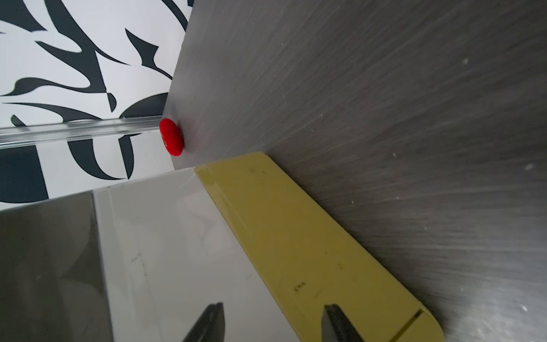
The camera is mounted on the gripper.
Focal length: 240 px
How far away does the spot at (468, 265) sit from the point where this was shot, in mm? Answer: About 112 mm from the camera.
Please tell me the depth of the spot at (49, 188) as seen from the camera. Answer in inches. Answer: The depth is 23.9 in.
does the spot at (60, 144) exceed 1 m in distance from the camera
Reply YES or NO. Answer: NO
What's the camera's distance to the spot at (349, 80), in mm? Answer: It's 151 mm away.
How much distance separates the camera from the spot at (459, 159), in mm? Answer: Approximately 108 mm.
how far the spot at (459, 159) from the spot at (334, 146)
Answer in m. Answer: Approximately 0.077 m.
